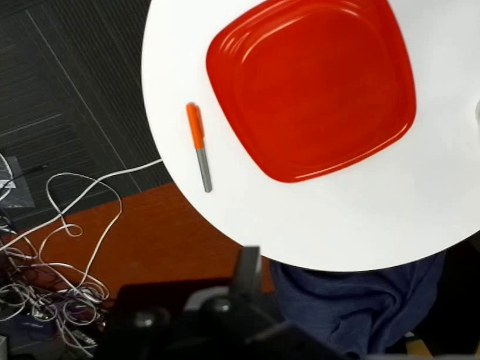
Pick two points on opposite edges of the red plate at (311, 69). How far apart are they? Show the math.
Real size ≈ 25.2 cm
Edges: (226, 116), (404, 44)
Size in the image = √((404 − 226)² + (116 − 44)²) = 192 px
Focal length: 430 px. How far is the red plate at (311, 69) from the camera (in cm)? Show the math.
Depth = focal length × real size ÷ size in the image = 430 × 25.2 ÷ 192 = 56.4 cm
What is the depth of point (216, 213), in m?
0.71
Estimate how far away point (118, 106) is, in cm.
129.7
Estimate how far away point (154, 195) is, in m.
1.48
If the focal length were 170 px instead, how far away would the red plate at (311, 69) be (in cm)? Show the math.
Depth = focal length × real size ÷ size in the image = 170 × 25.2 ÷ 192 = 22.3 cm
